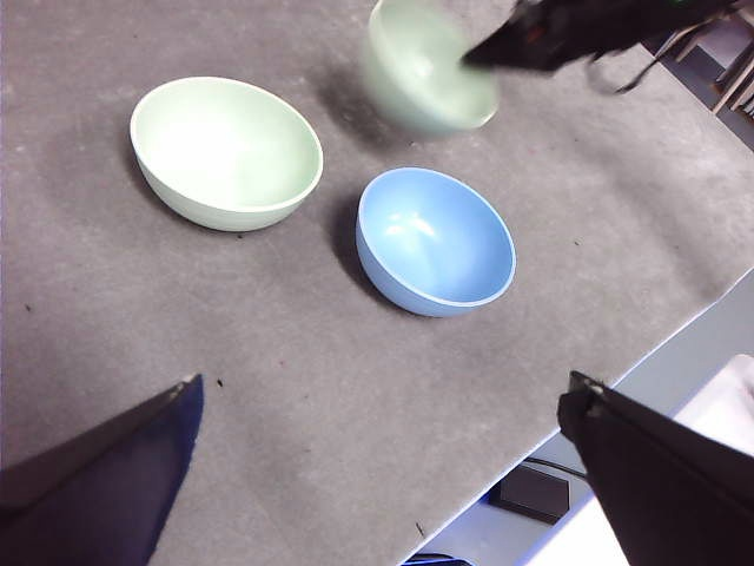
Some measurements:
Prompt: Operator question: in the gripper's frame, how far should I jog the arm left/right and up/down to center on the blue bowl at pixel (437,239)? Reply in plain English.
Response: The sideways and vertical offset from the gripper's axis to the blue bowl at pixel (437,239) is 47 mm to the right and 61 mm down.

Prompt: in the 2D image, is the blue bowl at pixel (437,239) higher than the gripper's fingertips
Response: Yes.

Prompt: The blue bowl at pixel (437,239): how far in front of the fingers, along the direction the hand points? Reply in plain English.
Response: Along where the gripper points, the separation between its tips and the blue bowl is 355 mm.

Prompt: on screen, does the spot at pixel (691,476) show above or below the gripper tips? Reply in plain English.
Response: In the 2D image, the spot at pixel (691,476) is below the gripper tips.

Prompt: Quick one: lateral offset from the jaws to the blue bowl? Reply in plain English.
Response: Measured left/right from the fingertips, the blue bowl sits 47 mm to the right.

